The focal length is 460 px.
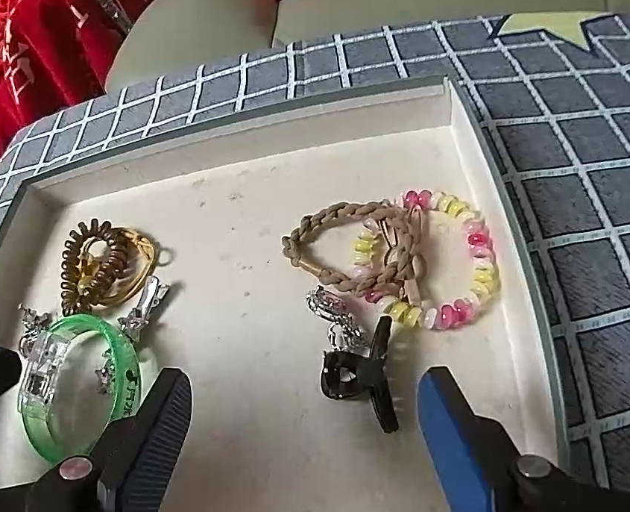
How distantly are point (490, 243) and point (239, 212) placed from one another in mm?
130

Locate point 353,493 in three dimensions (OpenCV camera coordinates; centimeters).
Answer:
(1.4, 8.6, 15.1)

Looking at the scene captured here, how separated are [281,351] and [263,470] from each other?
0.051m

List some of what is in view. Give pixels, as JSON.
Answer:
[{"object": "braided bracelet", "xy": [352, 236]}, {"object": "pink-yellow bead bracelet", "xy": [463, 266]}]

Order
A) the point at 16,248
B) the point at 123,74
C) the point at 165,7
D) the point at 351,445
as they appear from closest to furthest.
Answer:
the point at 351,445
the point at 16,248
the point at 123,74
the point at 165,7

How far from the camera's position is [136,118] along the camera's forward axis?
0.349 m

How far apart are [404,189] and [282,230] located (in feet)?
0.212

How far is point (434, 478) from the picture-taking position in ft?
0.484

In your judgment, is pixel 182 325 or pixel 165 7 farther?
pixel 165 7

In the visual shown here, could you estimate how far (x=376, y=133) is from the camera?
251mm

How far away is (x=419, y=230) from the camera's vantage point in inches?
8.02

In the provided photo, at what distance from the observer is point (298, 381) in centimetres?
18.1

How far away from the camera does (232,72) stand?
34.7cm

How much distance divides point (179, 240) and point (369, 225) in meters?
0.104

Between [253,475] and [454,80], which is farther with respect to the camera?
[454,80]

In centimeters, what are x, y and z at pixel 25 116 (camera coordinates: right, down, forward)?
(-54.5, -26.6, 71.5)

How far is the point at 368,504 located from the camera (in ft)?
0.485

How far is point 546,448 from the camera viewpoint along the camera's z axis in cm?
12.5
